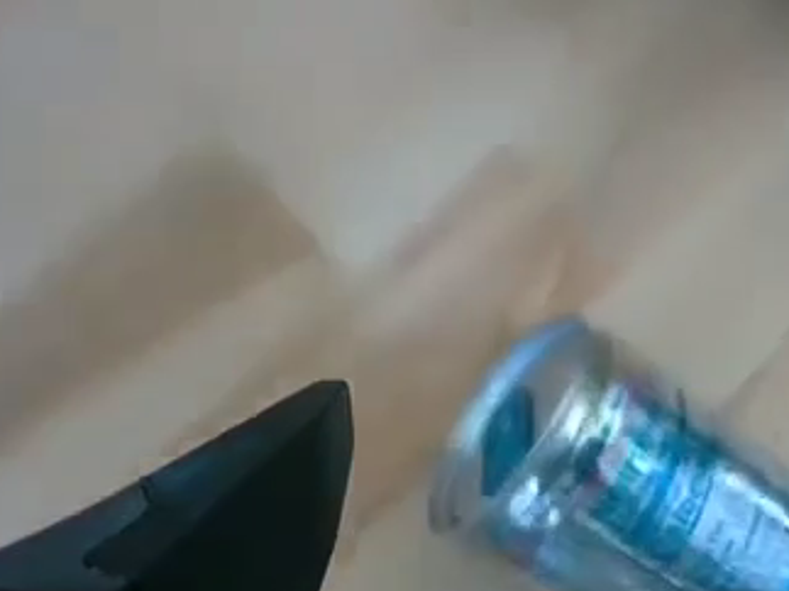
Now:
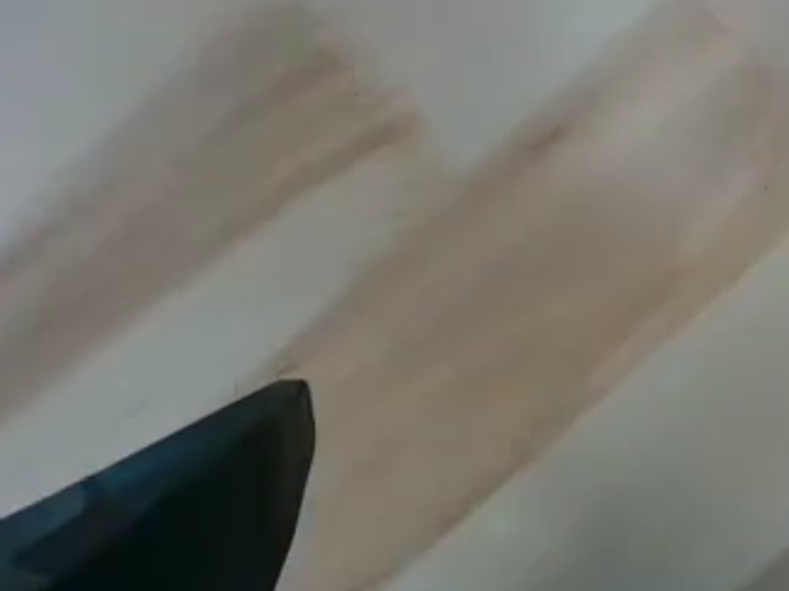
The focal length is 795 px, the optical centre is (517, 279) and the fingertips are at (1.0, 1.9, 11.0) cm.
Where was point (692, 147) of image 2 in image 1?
[513, 257]
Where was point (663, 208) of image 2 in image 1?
[496, 302]
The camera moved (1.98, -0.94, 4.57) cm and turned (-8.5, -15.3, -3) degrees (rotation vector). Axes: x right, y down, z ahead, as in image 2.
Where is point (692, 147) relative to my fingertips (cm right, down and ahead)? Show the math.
Match in image 1: (513, 257)
Lens distortion: small
Without the rotation = (513, 257) rotated by (8.5, 15.3, 3) degrees = (737, 140)
Parallax in x = 737 - 692 = 45 px
Pixels from centre = 737 - 517 = 220 px
Depth = (focal length × move right - pixels from centre × move ahead) / parallax = (795 × 1.98 - 220 × 4.57) / 45 = (1574.1 - 1005.4) / 45 = 568.7 / 45 = 12.6 cm
Right of the camera = (x - centre x) × depth / focal length = (692 - 517) × 12.6 / 795 = 2.8 cm
Down from the camera = (y - centre y) × depth / focal length = (147 - 279) × 12.6 / 795 = -2.1 cm
From the fingertips = (right, down, depth) - fingertips = (2.8, -2.1, 12.6) - (1.0, 1.9, 11.0) = (1.8, -4.0, 1.6) cm
Would the fingertips close on that exact spot? no
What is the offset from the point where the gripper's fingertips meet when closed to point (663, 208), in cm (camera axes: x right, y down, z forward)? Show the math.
Match in image 1: (496, 302)
Lens distortion: small
Without the rotation = (496, 302) rotated by (8.5, 15.3, 3) degrees = (715, 186)
Parallax in x = 715 - 663 = 52 px
Pixels from centre = 715 - 517 = 198 px
Depth = (focal length × move right - pixels from centre × move ahead) / parallax = (795 × 1.98 - 198 × 4.57) / 52 = (1574.1 - 904.86) / 52 = 669.24 / 52 = 12.9 cm
Right of the camera = (x - centre x) × depth / focal length = (663 - 517) × 12.9 / 795 = 2.4 cm
Down from the camera = (y - centre y) × depth / focal length = (208 - 279) × 12.9 / 795 = -1.2 cm
From the fingertips = (right, down, depth) - fingertips = (2.4, -1.2, 12.9) - (1.0, 1.9, 11.0) = (1.4, -3.1, 1.9) cm
Would the fingertips close on that exact spot? no
